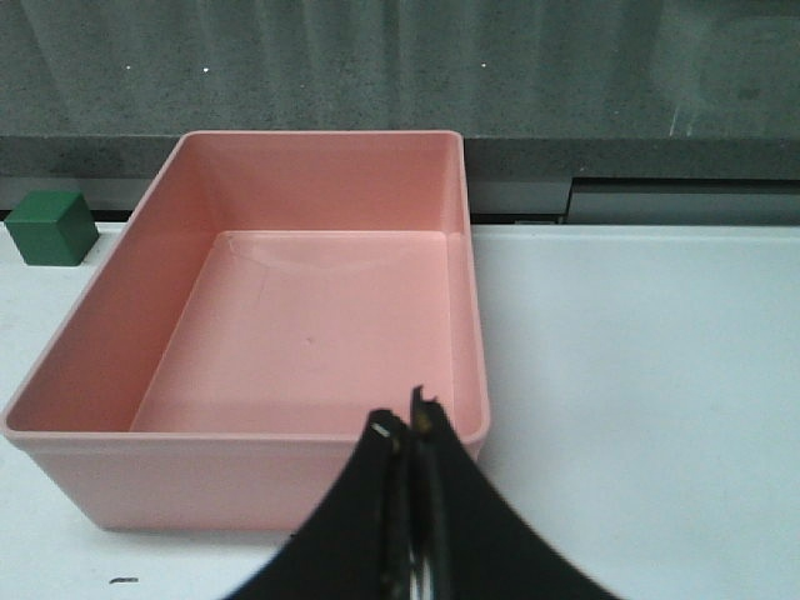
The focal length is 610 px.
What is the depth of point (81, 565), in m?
0.35
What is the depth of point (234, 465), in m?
0.31
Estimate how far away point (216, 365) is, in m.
0.46
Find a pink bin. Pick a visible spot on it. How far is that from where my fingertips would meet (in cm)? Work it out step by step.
Where the fingertips would meet: at (411, 454), depth ≈ 11.7 cm
Pink bin: at (251, 438), depth ≈ 29.2 cm
Ahead = object depth - fingertip depth = 29.2 - 11.7 = 17.5 cm
Right of the fingertips ≈ -7.1 cm
Down from the fingertips ≈ 4.0 cm
Straight-line distance = √(ahead² + right² + down²) = √(17.5² + (-7.1)² + 4.0²) = 19.3 cm
